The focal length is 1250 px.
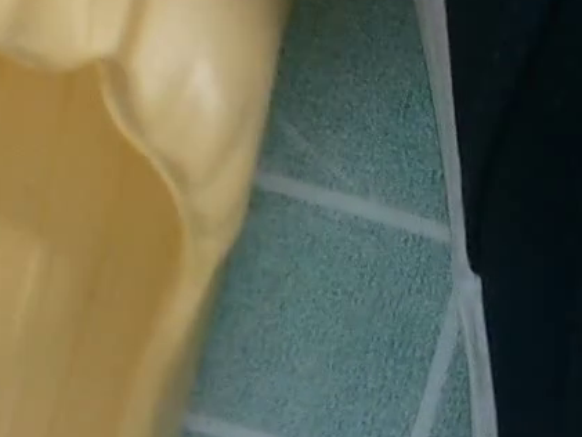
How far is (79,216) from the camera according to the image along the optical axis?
18.2cm

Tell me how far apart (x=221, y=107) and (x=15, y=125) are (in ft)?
0.151

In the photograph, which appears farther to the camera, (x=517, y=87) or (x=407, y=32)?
(x=407, y=32)

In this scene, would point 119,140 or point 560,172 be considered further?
point 119,140

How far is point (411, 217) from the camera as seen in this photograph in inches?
7.73

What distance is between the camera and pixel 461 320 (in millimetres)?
196

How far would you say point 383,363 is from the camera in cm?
19.5

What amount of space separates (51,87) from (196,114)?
1.73 inches

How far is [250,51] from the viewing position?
0.505 ft

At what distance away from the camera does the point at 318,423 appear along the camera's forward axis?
19.5 centimetres

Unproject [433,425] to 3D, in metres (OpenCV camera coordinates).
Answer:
(0.022, 0.033, 0.195)

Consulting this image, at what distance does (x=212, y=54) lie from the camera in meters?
0.147

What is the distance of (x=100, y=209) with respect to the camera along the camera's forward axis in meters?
0.182

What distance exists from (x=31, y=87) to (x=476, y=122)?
0.065 m

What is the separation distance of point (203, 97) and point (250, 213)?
50mm

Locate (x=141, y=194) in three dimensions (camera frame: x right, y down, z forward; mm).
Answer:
(-22, -3, 180)

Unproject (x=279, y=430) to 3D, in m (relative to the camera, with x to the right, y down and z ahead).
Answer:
(-0.002, 0.033, 0.194)

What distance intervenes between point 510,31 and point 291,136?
0.047 metres

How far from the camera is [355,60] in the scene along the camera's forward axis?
197 millimetres
